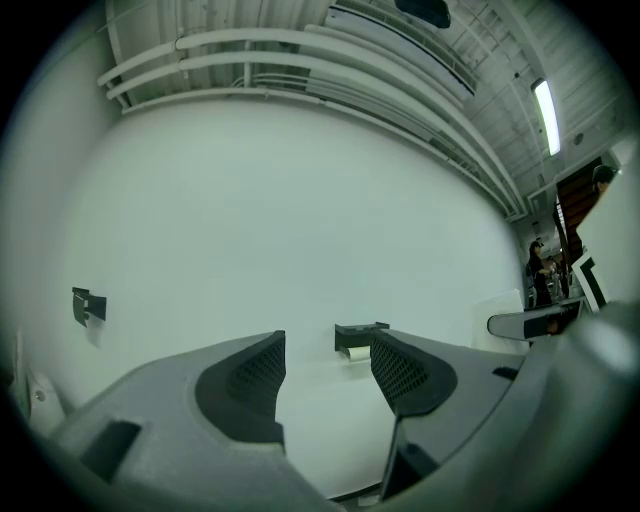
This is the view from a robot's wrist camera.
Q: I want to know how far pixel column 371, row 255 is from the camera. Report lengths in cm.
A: 67.5 cm from the camera.
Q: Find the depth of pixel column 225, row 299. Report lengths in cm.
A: 47.1 cm, roughly.
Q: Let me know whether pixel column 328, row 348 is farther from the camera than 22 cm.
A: Yes.
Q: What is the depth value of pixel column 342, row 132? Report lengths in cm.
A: Roughly 88.7 cm.
